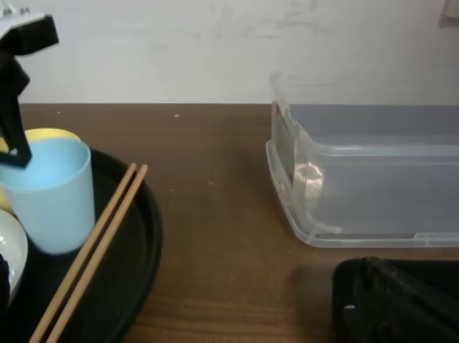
how to center the jaws on the black tray at (111, 303)? left or right, up or down, how much
A rough figure will do. Answer: Correction is 5 cm left and 16 cm down.
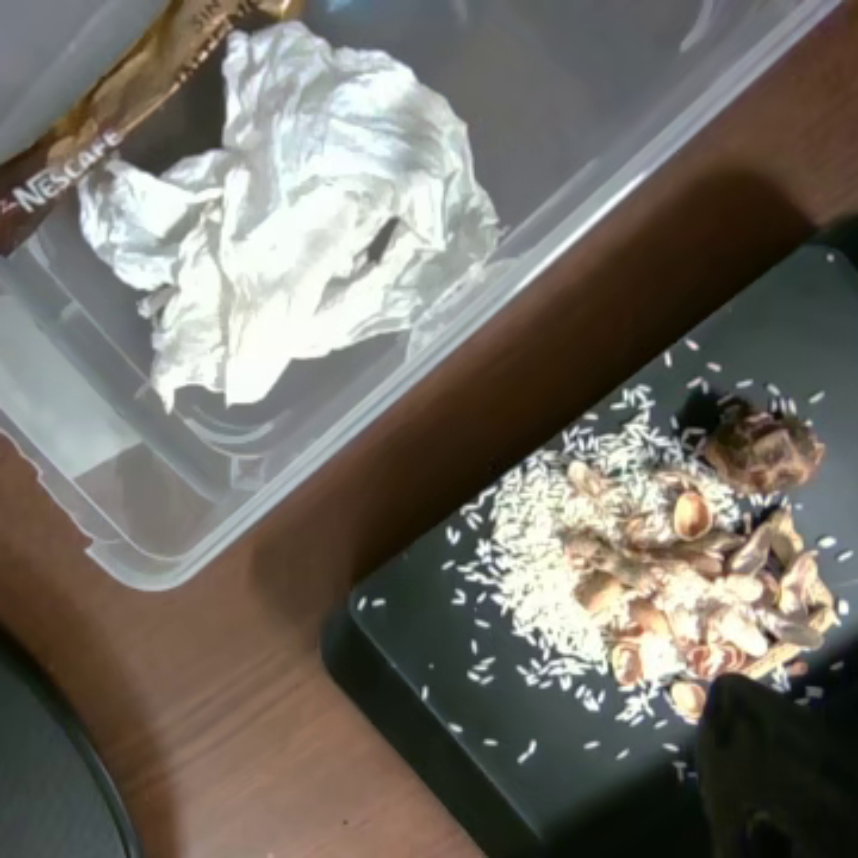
how to center the jaws on the white napkin at (246, 229)? left or right, up or down, how much
A rough figure will do. Answer: Correction is 3 cm left and 2 cm up.
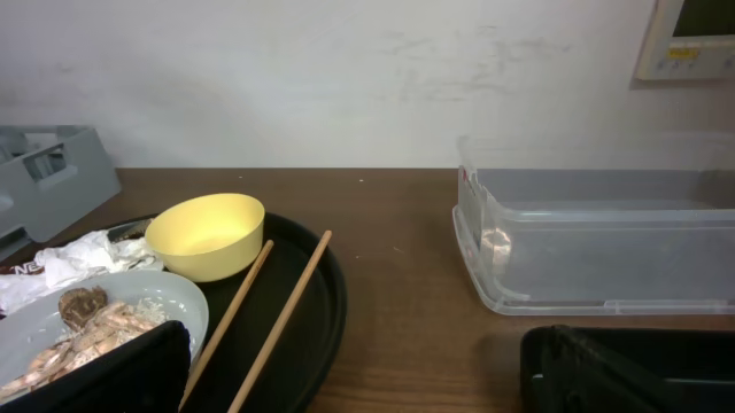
how to center the jaws on the black tray at (687, 357)? left or right, up or down, how much
A rough figure will do. Answer: Correction is 22 cm right and 13 cm down.
